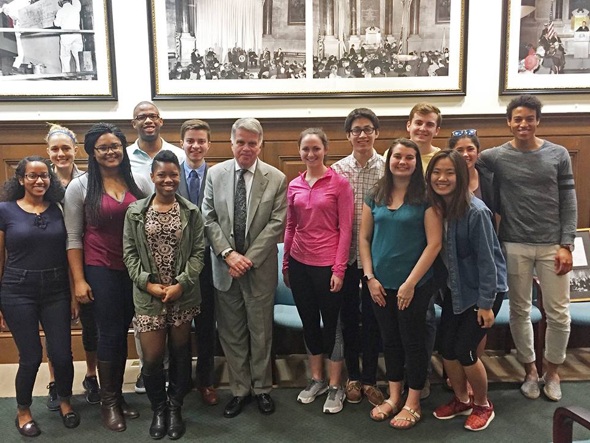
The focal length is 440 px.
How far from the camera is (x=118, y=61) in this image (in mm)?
3178

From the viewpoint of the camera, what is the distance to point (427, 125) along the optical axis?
2558mm

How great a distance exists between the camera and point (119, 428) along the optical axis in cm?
233

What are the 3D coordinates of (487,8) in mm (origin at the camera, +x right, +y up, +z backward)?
(1404, 1556, -3257)

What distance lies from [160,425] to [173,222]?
107cm

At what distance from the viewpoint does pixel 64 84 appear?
3150 mm

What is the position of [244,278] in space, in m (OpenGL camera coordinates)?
(-0.28, -0.31, -2.42)

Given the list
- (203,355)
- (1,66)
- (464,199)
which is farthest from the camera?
(1,66)

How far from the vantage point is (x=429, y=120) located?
8.37ft

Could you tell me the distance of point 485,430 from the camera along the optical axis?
92.8 inches

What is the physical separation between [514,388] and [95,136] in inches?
113

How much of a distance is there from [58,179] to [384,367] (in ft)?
8.06

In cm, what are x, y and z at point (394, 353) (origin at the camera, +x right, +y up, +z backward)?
(53, -71, -238)

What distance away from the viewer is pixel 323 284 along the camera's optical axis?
7.88ft

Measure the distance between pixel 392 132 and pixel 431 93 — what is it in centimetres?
40

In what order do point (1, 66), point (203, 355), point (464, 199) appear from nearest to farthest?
point (464, 199), point (203, 355), point (1, 66)

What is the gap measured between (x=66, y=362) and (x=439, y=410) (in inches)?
80.9

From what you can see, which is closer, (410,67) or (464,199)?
(464,199)

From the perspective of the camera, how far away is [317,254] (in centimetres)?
239

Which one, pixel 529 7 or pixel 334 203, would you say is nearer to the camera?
pixel 334 203

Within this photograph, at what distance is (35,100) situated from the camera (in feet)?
10.3

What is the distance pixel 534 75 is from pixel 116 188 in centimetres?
306

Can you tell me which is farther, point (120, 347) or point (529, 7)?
point (529, 7)
